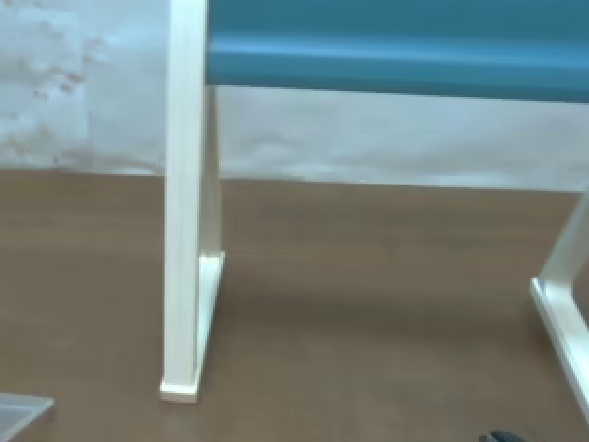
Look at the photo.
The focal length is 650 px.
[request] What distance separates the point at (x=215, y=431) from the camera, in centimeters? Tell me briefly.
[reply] The point at (x=215, y=431) is at a depth of 42.1 centimeters.
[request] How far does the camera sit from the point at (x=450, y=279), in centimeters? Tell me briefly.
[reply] The point at (x=450, y=279) sits 58.8 centimeters from the camera.
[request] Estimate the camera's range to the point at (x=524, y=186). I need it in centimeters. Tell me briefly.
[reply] From the lens, the point at (x=524, y=186) is about 73.3 centimeters away.
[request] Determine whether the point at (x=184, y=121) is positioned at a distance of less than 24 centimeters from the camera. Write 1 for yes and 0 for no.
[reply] 0
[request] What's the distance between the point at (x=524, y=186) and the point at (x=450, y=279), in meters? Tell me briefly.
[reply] The straight-line distance between the point at (x=524, y=186) and the point at (x=450, y=279) is 0.200 meters.
